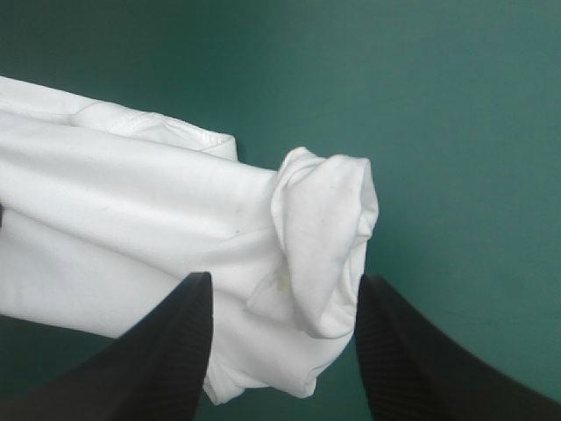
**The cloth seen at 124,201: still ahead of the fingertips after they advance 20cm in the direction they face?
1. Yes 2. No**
2

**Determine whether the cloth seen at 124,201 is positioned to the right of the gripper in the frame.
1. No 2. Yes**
1

